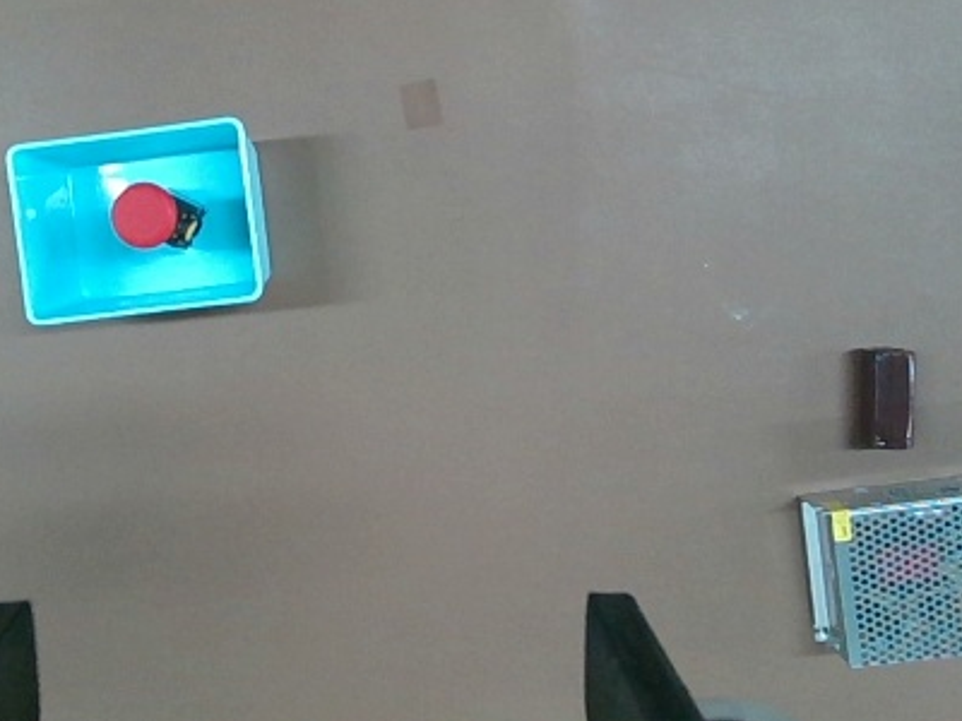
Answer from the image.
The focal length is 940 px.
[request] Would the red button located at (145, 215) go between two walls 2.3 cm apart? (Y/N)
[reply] N.
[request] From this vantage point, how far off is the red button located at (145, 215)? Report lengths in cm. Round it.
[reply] ~54 cm.
